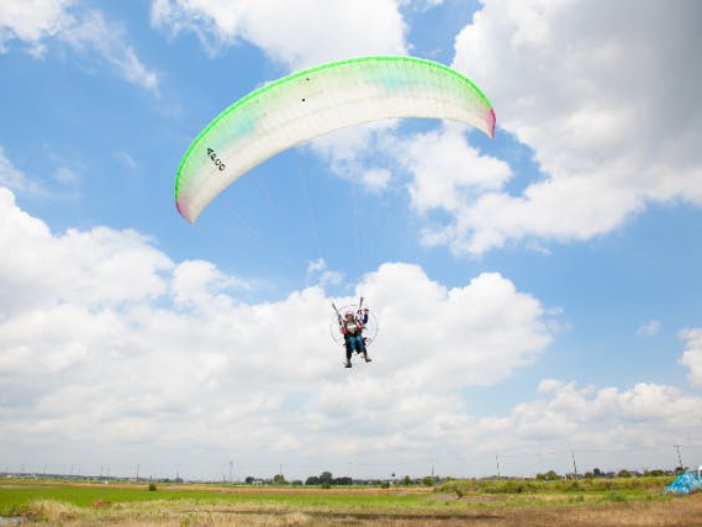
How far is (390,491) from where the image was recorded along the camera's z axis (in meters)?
65.2

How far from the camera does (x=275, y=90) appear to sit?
1380 cm

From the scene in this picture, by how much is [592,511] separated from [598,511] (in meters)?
0.37

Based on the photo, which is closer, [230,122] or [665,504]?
[230,122]

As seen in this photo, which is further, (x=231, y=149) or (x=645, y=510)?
(x=645, y=510)

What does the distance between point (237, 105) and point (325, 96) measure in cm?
258

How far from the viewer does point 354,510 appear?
26.9m

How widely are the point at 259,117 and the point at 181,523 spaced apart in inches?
531

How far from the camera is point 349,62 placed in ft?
44.3

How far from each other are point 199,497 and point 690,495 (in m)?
39.1

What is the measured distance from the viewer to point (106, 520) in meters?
18.5

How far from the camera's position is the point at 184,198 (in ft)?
53.9

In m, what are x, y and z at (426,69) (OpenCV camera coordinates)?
(2.14, -5.57, 13.80)

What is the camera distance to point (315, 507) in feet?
98.4

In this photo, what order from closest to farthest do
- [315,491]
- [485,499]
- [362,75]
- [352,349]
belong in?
1. [362,75]
2. [352,349]
3. [485,499]
4. [315,491]

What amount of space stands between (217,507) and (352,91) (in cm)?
2640

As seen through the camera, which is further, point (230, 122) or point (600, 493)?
point (600, 493)

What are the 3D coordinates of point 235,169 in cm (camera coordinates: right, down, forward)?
(-379, -308, 1567)

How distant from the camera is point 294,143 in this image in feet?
50.3

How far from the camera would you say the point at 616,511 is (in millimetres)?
20191

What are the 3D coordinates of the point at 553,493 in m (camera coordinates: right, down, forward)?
(18.93, 21.44, 45.36)

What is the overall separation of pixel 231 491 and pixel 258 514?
52703mm

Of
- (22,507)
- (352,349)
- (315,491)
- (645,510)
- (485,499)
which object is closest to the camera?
(352,349)
